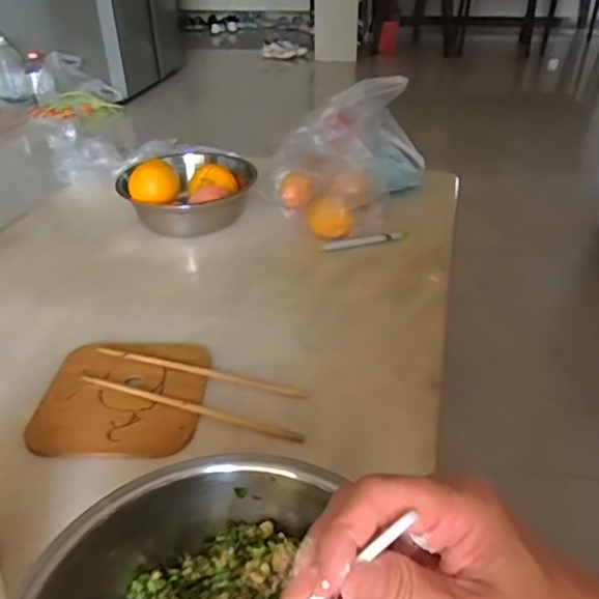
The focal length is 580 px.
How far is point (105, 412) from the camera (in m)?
0.584
